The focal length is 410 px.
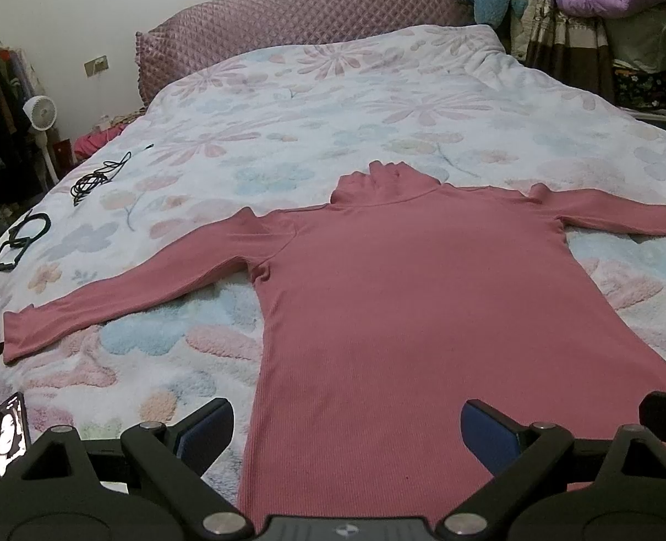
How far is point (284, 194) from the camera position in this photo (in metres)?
0.679

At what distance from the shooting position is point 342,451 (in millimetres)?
264

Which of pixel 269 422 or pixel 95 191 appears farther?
pixel 95 191

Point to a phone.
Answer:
[4, 433]

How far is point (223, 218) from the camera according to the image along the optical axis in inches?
23.41

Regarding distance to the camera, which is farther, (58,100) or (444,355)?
(58,100)

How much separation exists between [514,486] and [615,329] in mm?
340

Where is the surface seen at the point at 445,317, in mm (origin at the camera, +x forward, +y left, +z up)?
(360, -103, -42)

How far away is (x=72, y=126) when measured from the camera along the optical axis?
7.674ft

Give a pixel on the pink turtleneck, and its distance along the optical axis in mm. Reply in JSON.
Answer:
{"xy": [399, 313], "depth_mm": 374}

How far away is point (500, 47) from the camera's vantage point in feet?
5.023

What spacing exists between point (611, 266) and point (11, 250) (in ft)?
3.767

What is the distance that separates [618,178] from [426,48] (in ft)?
4.165

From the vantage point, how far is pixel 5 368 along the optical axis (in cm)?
39.4

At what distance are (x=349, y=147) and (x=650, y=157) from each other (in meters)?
0.648

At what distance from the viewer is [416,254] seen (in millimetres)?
453

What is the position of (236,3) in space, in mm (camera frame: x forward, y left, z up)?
(1858, 534, 1484)

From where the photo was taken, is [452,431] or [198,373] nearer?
[452,431]

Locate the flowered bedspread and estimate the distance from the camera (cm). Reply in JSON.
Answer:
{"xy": [344, 104], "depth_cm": 114.6}

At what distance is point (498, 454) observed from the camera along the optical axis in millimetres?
106
